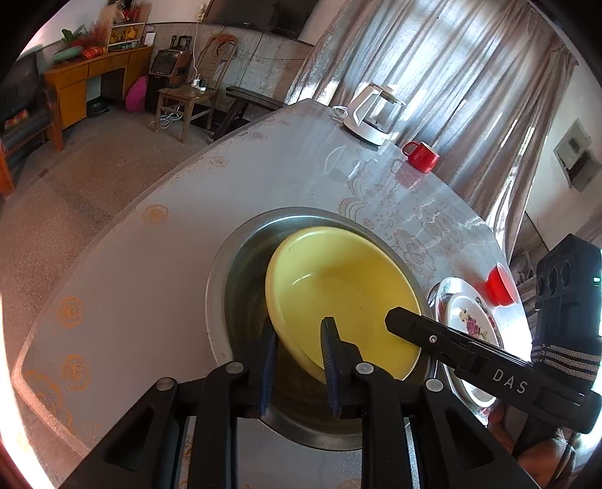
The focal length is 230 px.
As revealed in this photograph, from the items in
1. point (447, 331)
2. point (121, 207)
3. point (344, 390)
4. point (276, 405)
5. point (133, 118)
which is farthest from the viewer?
point (133, 118)

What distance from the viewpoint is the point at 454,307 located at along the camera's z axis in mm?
238

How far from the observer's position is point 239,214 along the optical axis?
8.75 inches

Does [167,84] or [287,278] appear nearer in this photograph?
[287,278]

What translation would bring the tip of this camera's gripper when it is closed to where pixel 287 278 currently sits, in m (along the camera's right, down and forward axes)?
(-0.007, -0.025, 0.016)

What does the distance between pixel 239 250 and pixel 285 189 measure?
0.544 ft

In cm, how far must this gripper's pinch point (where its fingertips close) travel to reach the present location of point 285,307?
1.5

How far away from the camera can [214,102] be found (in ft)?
5.189

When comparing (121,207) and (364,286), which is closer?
(364,286)

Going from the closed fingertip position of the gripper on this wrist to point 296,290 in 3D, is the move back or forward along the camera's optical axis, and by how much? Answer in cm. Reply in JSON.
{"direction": "forward", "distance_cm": 2.2}

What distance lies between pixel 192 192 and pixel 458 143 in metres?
1.970

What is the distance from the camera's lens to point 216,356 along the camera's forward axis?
0.314 feet

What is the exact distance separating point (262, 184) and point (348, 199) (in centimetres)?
13.2

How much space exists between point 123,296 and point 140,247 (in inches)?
1.79

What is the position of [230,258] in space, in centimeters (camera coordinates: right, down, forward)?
(-3.9, -0.2, 12.9)

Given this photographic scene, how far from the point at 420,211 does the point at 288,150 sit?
0.297 meters

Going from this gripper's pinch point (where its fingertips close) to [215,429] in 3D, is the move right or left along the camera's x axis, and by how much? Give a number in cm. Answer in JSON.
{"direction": "left", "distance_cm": 2.3}

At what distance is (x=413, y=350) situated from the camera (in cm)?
13.7

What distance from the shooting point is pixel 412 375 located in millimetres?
132

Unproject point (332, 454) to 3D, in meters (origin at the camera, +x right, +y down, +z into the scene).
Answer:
(0.025, 0.142, 0.126)

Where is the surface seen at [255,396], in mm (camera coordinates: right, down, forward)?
(-14, 45, 67)

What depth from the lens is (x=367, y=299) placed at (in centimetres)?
17.2

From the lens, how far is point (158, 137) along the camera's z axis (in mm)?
1461

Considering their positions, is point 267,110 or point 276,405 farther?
point 267,110

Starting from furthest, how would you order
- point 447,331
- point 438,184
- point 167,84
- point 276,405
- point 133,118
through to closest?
point 133,118
point 167,84
point 438,184
point 447,331
point 276,405

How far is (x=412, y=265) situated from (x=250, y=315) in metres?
0.252

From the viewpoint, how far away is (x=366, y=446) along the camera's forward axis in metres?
0.046
